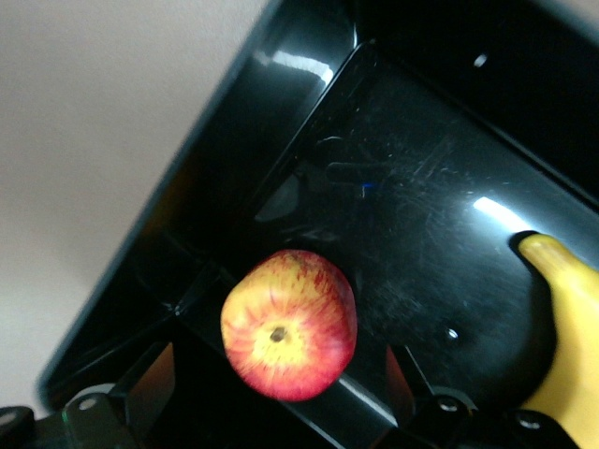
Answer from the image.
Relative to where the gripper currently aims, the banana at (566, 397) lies 5.8 inches right and 1.1 inches down.
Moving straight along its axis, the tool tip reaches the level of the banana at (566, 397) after 0.8 inches.
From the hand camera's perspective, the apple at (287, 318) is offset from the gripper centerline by 0.8 inches up.
